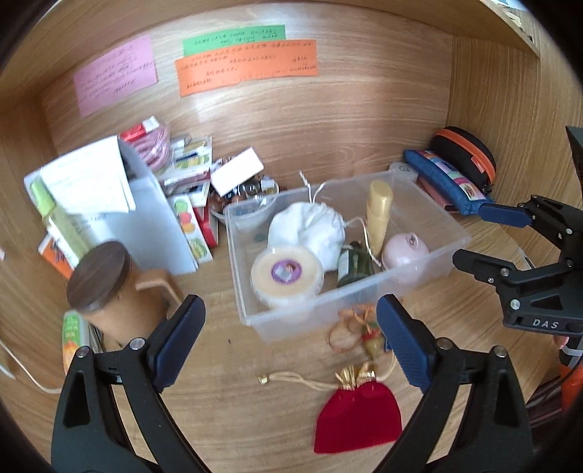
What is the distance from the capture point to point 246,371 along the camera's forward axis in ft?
0.634

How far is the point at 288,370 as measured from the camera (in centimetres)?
19.2

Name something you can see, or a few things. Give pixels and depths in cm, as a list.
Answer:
- dark wooden lid (109, 291): 13.5 cm

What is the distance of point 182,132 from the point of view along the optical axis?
28.4cm

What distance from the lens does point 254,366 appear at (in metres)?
0.196

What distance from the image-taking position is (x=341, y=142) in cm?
36.9

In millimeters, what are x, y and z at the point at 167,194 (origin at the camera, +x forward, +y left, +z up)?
(228, 143, 47)

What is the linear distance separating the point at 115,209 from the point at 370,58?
41.5 cm

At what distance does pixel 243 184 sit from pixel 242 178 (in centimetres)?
1.9

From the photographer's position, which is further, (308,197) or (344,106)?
(344,106)

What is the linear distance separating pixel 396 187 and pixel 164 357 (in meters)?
0.345

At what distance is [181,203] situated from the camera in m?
0.243

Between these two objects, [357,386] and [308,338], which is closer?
[357,386]

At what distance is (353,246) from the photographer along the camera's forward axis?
0.844ft

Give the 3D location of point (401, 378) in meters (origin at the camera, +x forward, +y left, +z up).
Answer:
(0.170, -0.110, -0.143)

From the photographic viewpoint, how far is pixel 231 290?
0.878ft

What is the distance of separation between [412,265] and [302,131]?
26.9 cm

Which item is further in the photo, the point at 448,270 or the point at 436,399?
the point at 448,270
